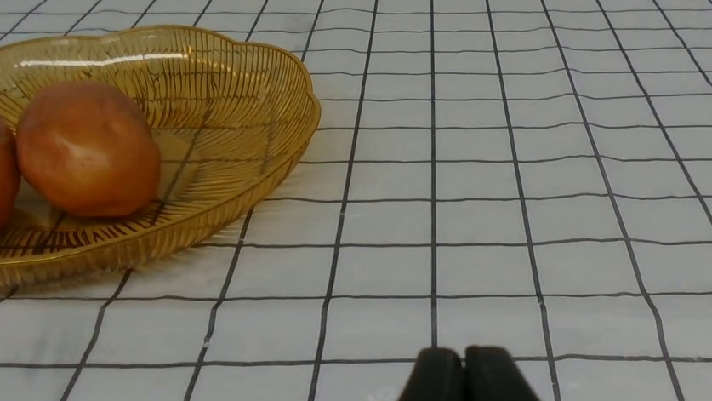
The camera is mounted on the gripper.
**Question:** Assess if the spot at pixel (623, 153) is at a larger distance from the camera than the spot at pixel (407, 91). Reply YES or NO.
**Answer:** NO

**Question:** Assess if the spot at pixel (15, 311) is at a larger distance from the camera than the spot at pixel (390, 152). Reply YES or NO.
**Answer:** NO

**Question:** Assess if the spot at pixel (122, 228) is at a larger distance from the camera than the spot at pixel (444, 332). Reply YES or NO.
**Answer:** YES

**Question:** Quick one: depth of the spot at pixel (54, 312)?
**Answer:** 35.6 cm

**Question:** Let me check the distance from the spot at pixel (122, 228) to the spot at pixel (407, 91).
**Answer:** 21.0 cm

